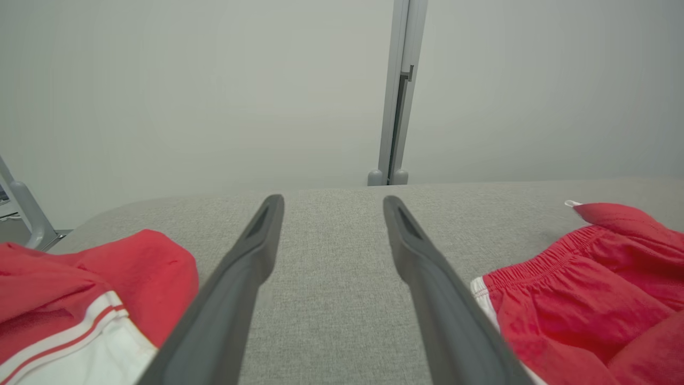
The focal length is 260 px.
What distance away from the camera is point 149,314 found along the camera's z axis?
0.579ft

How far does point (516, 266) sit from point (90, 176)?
35.18 inches

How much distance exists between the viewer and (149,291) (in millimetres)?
188

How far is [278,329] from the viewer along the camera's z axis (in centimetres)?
19.4

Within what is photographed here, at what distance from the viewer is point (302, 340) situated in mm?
186

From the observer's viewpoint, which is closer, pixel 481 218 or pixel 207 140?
pixel 481 218

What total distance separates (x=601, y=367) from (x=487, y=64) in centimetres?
60.9

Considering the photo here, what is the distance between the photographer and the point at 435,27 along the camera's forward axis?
53.4 centimetres

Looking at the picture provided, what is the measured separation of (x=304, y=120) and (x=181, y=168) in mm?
336

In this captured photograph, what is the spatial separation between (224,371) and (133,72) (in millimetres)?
688

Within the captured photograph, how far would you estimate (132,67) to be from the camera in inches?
20.84

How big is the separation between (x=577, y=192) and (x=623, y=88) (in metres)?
0.504

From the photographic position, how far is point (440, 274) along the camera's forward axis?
69mm

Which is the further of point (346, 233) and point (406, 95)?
point (406, 95)

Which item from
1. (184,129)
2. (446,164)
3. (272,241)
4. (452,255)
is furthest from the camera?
(446,164)

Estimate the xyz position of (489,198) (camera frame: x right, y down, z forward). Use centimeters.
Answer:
(20.7, 1.8, 36.1)

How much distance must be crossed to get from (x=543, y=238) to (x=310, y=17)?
53.2cm

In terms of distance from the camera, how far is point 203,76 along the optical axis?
0.550 metres

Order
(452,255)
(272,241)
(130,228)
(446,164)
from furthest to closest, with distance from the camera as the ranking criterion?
(446,164) → (130,228) → (452,255) → (272,241)

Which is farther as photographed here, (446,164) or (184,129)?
(446,164)

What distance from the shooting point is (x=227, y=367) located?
0.058 meters

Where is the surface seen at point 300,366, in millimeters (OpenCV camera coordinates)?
(-27, 120, 171)

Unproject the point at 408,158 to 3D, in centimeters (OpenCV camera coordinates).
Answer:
(17.9, -7.1, 68.6)
